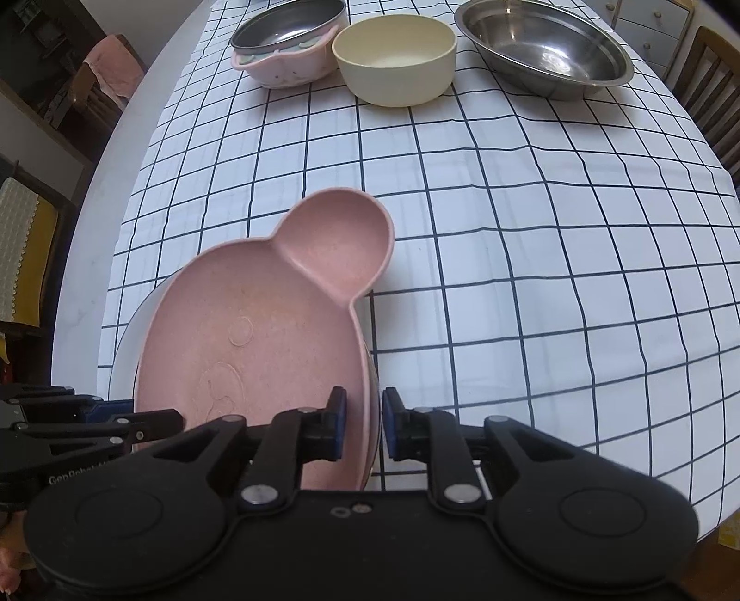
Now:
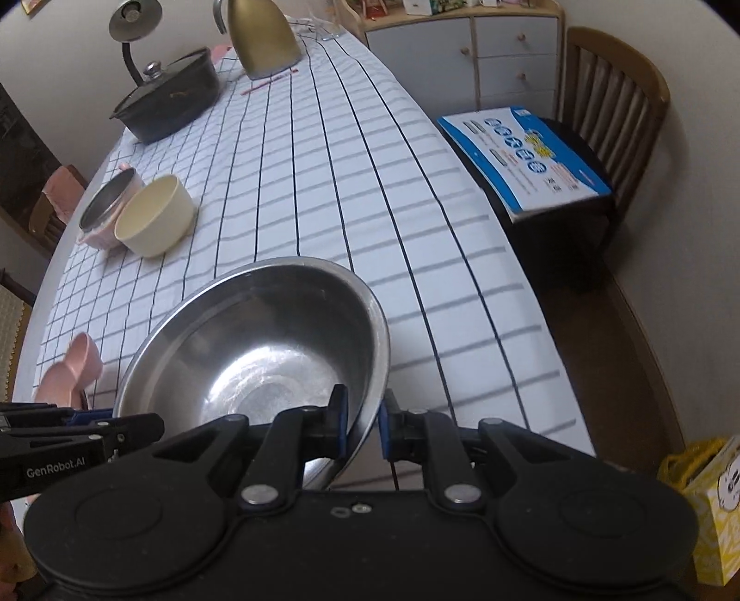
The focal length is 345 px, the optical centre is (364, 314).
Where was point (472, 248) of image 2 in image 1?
[735, 221]
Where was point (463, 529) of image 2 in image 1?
on the gripper
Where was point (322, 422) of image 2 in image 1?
on the gripper
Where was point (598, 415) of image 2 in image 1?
hidden
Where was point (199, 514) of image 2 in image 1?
on the gripper
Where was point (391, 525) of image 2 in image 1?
on the gripper
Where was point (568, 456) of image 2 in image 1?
on the gripper
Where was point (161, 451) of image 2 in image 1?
on the gripper
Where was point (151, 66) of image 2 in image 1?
out of view
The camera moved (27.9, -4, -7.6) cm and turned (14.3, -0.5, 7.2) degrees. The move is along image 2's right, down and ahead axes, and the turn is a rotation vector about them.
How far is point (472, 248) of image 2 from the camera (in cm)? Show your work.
Same point in image 1: (735, 221)
Lens distortion: too large to triangulate
Depth by eye ≈ 27.8 cm
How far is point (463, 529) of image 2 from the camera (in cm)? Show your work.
Same point in image 1: it moves with the camera, so can't triangulate
Depth by eye ≈ 4.7 cm
